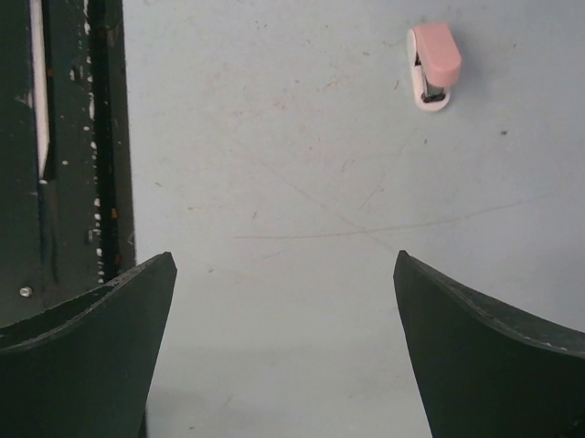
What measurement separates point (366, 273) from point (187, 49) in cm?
25.5

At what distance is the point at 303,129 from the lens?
342 mm

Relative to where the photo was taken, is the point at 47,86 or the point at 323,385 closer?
the point at 323,385

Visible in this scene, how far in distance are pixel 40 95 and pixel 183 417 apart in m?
0.332

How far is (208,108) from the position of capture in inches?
13.86

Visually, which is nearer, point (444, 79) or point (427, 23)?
point (444, 79)

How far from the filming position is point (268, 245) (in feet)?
1.136

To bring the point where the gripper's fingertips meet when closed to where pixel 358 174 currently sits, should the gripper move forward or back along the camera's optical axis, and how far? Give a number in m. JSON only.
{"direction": "forward", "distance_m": 0.187}

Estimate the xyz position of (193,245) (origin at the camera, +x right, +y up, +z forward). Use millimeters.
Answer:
(-90, -24, 355)

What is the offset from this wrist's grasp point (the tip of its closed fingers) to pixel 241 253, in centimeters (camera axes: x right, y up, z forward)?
(-4.1, -1.3, 20.0)

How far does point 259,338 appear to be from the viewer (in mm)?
348

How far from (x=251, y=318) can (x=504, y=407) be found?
0.946ft

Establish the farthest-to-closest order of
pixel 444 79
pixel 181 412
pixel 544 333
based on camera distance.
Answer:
1. pixel 181 412
2. pixel 444 79
3. pixel 544 333

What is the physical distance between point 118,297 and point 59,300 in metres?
0.324

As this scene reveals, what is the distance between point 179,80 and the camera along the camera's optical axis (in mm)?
355

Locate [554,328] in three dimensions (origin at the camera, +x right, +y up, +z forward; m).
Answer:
(0.056, -0.023, 0.084)

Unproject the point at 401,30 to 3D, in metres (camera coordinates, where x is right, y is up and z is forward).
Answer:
(0.092, 0.159, 0.331)

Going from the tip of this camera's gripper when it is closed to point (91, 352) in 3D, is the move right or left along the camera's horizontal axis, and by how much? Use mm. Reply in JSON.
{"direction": "left", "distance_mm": 40}

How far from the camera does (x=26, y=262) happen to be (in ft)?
1.210

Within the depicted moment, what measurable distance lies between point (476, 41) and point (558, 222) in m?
0.161

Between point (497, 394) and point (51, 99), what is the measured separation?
0.424m

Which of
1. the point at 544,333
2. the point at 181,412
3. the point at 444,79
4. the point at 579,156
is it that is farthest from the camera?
the point at 181,412

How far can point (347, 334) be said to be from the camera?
338mm

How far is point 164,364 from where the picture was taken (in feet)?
1.178

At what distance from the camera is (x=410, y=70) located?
33.0 centimetres

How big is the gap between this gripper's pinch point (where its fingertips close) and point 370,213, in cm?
19.9
